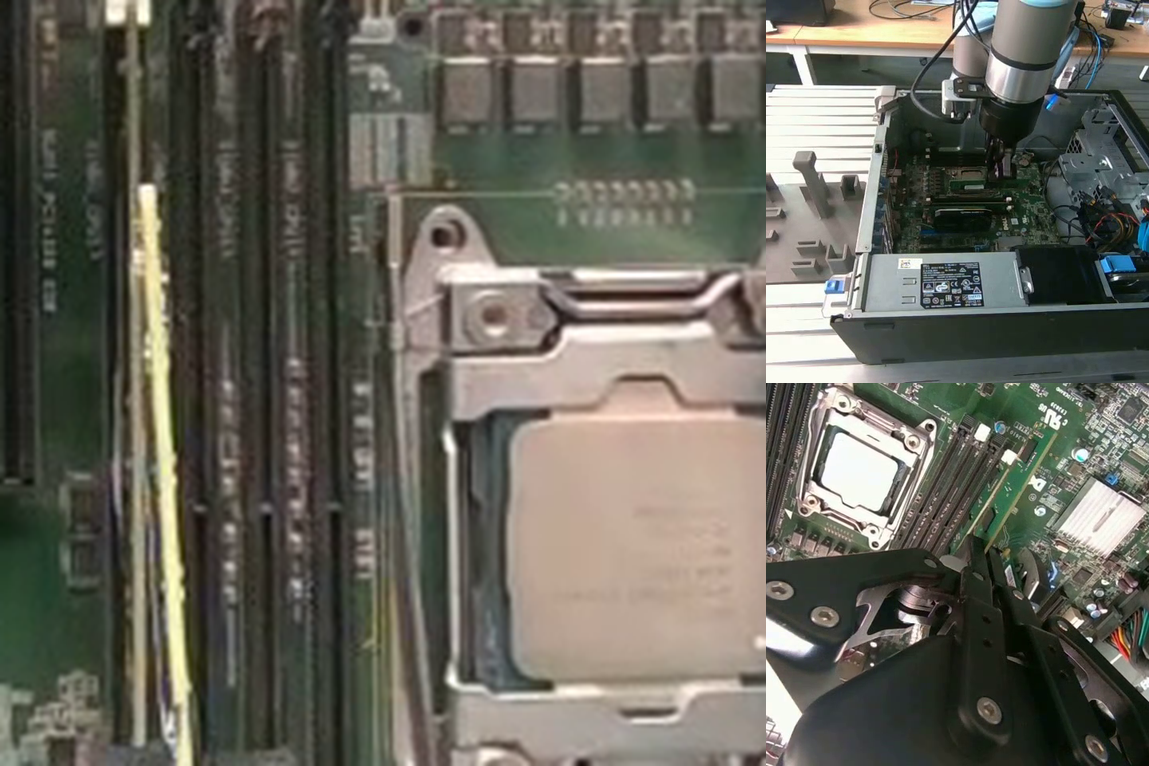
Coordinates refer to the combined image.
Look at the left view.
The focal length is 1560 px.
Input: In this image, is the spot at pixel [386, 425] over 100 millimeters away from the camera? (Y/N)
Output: Y
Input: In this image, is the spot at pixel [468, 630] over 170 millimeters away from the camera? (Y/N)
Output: Y
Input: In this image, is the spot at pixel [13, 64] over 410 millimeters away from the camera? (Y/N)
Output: N
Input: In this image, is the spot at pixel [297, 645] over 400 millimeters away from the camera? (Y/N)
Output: N
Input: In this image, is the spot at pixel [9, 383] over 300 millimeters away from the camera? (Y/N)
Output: N
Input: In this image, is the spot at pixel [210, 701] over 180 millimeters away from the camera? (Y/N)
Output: Y
